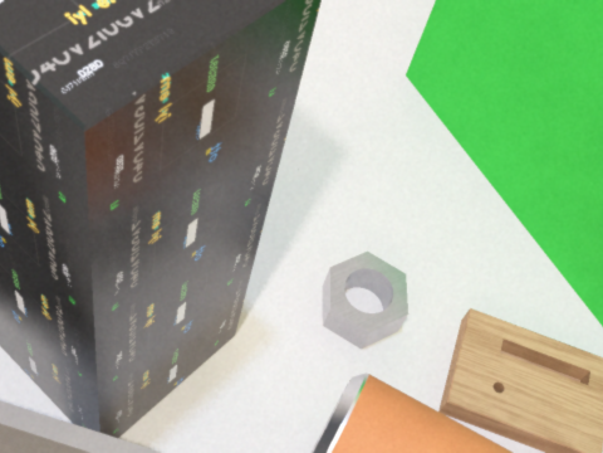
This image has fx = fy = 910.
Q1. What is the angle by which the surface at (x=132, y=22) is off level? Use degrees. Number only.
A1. 0

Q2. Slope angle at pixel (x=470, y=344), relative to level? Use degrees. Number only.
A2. 1

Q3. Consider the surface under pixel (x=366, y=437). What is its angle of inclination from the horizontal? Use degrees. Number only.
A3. 9

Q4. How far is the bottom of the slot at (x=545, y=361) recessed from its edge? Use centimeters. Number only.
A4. 1.0

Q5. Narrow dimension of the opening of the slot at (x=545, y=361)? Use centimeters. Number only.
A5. 0.7

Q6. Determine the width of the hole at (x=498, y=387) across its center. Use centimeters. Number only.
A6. 0.5

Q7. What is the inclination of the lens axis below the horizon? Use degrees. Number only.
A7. 57

